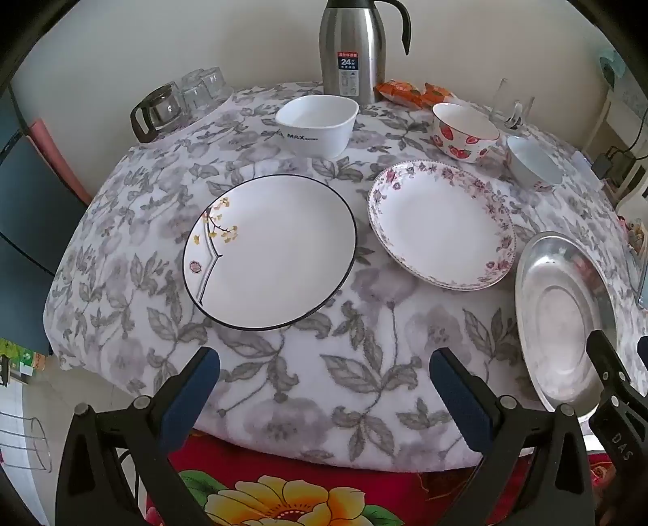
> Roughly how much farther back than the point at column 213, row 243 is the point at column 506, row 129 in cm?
8.8 centimetres
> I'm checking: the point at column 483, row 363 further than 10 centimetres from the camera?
Yep
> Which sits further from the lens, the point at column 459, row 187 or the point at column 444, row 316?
The point at column 459, row 187
